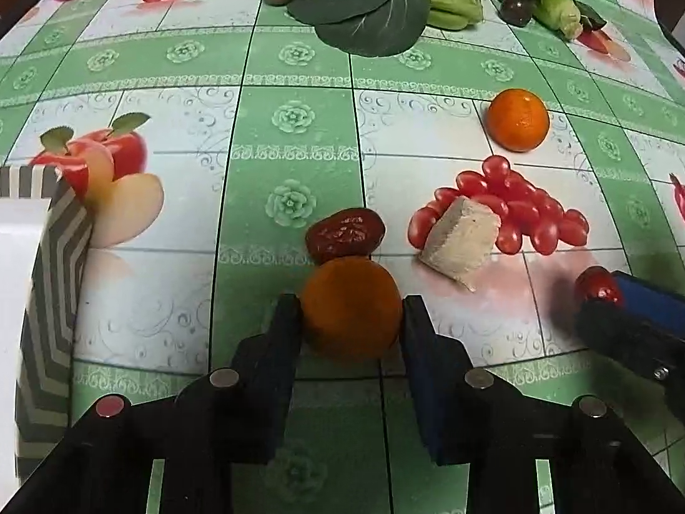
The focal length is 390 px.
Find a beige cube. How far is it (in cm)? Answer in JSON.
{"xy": [458, 237], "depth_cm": 12.8}
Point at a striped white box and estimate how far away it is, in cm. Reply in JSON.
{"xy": [54, 258], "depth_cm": 9.9}
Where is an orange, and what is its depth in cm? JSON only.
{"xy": [351, 308], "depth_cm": 10.6}
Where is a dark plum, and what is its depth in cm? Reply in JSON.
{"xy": [516, 10], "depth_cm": 26.0}
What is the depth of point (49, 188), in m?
0.108
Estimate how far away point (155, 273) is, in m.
0.132
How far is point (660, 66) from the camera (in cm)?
31.2
